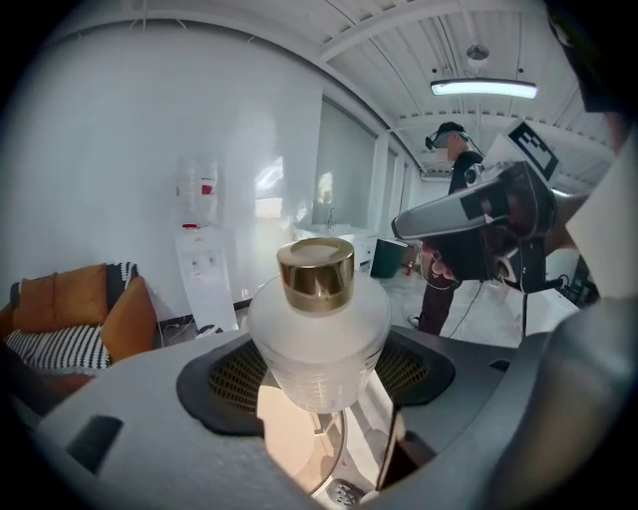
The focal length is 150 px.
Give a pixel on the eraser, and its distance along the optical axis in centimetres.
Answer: no eraser visible
Where in the image can you see the gold cap?
Answer: [314, 273]
